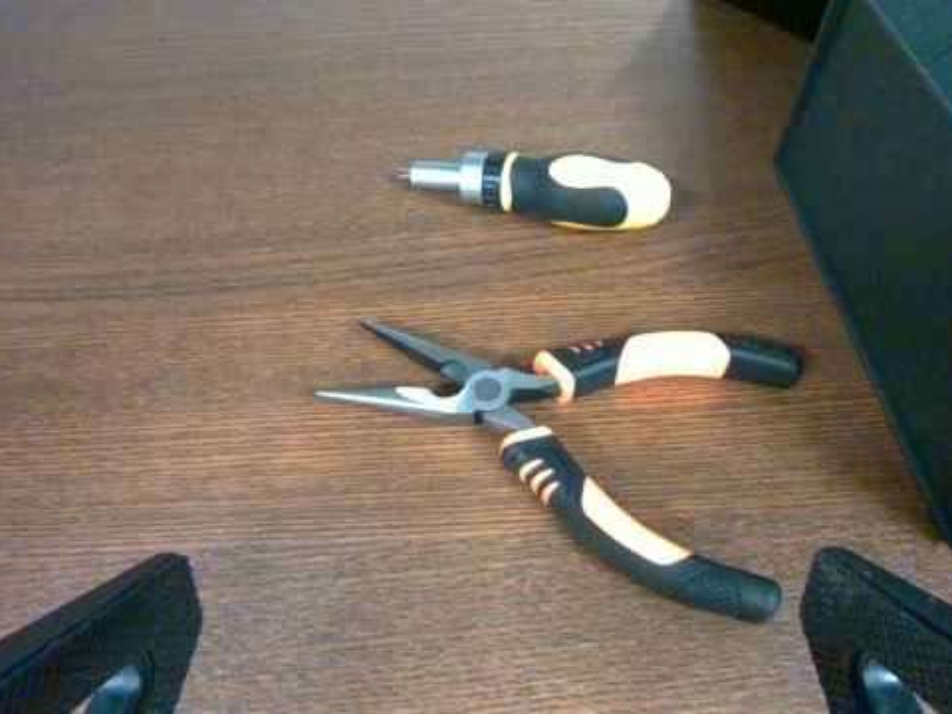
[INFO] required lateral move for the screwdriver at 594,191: right
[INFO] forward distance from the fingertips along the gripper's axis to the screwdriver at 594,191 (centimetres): 18
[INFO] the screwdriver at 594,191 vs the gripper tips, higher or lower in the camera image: higher
